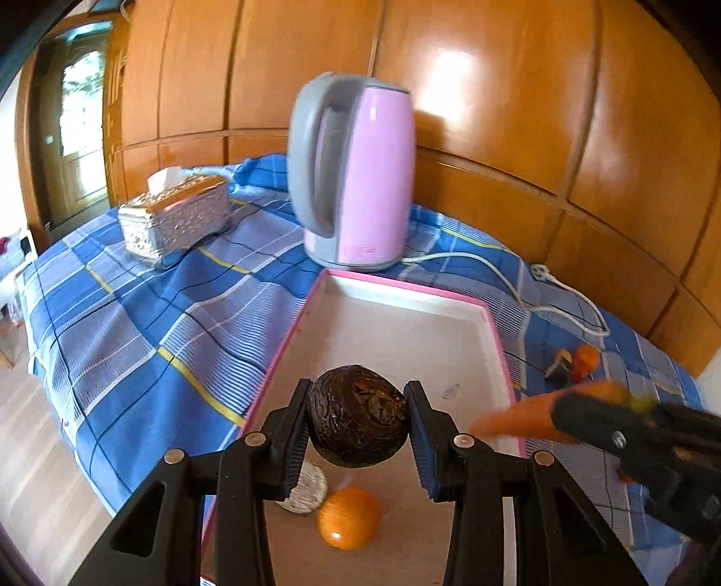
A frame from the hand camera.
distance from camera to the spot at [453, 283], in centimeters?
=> The camera is 34.3cm from the spot at [453, 283].
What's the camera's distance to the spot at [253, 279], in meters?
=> Looks like 0.324m.
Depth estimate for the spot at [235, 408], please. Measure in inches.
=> I'd estimate 7.4in.
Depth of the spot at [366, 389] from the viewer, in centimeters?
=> 10.0cm, roughly.
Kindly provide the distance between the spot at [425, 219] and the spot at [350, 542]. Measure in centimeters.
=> 48.5cm
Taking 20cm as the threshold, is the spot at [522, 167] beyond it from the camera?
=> Yes
